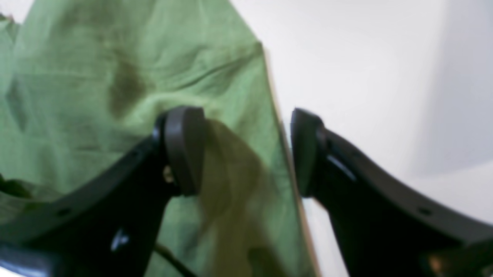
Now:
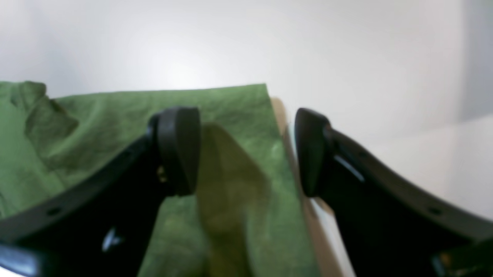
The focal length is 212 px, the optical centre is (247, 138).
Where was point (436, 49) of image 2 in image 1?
[395, 103]
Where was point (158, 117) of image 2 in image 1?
on the gripper
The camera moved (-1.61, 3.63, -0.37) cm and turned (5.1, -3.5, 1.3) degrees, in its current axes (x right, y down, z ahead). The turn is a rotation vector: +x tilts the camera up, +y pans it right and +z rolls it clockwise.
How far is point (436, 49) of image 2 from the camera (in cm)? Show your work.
Match in image 1: (395, 103)
Lens distortion: small
Corrected for the turn = (395, 103) rotated by (-5.1, 3.5, -1.3) degrees = (413, 117)
Shift in y = 117 - 49 = 68 px
Pixels from centre = 117 - 138 = -21 px
Depth = (focal length * move down - pixels from centre * move ahead) / shift = (212 * 3.63 - (-21) * (-0.37)) / 68 = (769.56 - 7.77) / 68 = 761.79 / 68 = 11.2 cm
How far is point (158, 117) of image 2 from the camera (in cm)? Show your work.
Match in image 1: it moves with the camera, so can't triangulate
Estimated depth ≈ 8.3 cm
